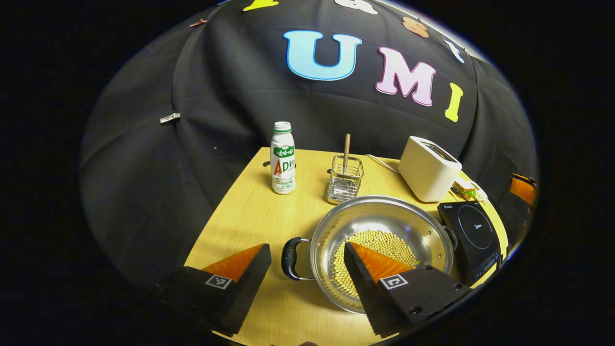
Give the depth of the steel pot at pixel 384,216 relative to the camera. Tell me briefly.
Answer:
It's 11.8 inches away.
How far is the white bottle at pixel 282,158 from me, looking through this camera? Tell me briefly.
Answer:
It's roughly 13.2 inches from the lens.
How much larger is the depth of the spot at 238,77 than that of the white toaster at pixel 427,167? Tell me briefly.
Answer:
Depth difference is 3.0 inches.
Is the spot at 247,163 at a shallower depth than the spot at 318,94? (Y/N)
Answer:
N
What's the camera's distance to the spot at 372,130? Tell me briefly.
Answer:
Close to 27.0 inches.
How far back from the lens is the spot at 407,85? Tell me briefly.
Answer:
Its depth is about 20.1 inches.
